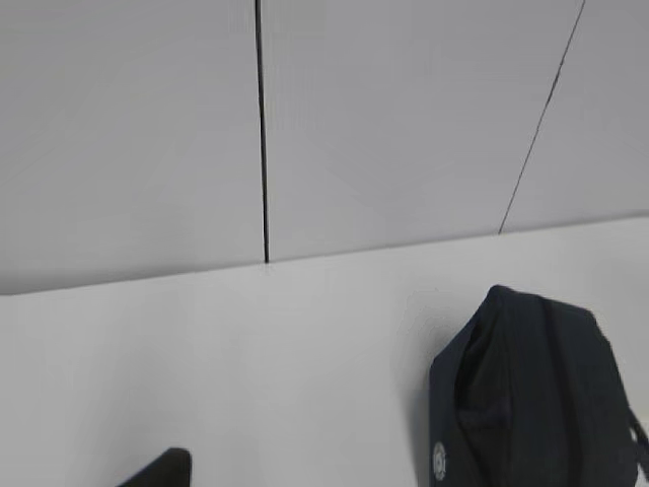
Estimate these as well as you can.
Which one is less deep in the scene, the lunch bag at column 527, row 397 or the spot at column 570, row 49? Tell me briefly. That would be the lunch bag at column 527, row 397.
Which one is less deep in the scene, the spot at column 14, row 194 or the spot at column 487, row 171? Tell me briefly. That would be the spot at column 14, row 194.
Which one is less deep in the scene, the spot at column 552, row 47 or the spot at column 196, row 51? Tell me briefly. That would be the spot at column 196, row 51.
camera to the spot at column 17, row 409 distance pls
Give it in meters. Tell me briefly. 0.592 m or so.
